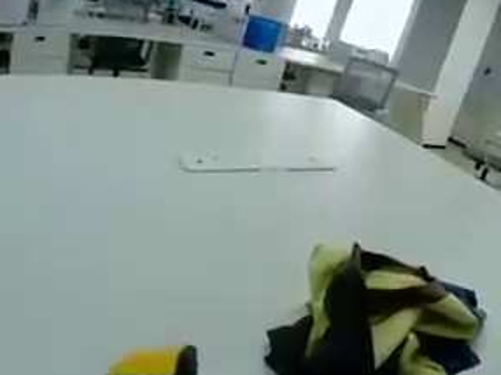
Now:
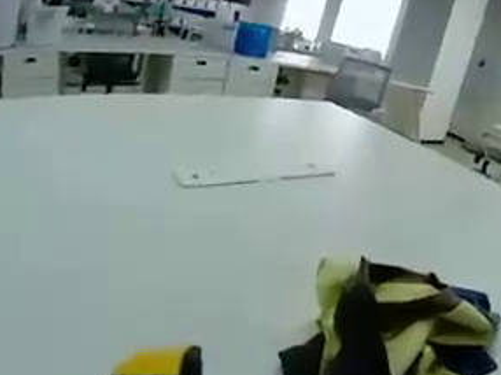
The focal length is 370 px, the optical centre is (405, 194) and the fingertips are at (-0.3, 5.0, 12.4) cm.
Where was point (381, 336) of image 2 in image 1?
[368, 320]
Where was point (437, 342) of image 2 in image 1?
[421, 331]
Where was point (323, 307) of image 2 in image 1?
[314, 291]
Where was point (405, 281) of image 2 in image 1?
[395, 271]
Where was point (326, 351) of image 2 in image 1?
[314, 331]
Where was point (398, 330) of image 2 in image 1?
[385, 315]
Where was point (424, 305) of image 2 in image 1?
[412, 294]
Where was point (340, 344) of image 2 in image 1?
[328, 324]
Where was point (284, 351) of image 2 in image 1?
[273, 330]
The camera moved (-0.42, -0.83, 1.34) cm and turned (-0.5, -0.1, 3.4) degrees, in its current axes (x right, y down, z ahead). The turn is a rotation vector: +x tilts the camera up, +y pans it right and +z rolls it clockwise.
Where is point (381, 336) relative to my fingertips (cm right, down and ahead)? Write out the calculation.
In image 1: (368, 320)
Lens distortion: too large to triangulate
Estimated depth ≈ 23.4 cm
Right of the camera ≈ -1.6 cm
Down from the camera ≈ 9.5 cm
From the fingertips = (right, down, depth) − fingertips = (-1.6, 9.5, 23.4) − (-0.3, 5.0, 12.4) = (-1.3, 4.5, 11.0) cm
If I closed now, would that point be between the fingertips? no
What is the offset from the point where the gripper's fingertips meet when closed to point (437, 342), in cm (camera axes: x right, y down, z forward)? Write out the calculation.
In image 1: (421, 331)
Lens distortion: too large to triangulate
Estimated depth ≈ 30.2 cm
Right of the camera ≈ 2.8 cm
Down from the camera ≈ 12.9 cm
From the fingertips = (right, down, depth) − fingertips = (2.8, 12.9, 30.2) − (-0.3, 5.0, 12.4) = (3.1, 7.9, 17.8) cm
If I closed now, would that point be between the fingertips? no
